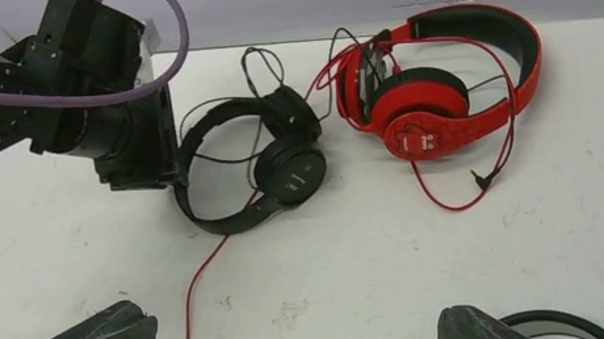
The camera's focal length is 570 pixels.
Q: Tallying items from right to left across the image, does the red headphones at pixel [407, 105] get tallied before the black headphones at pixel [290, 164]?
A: Yes
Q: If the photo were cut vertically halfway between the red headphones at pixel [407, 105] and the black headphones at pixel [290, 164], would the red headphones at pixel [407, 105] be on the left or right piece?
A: Right
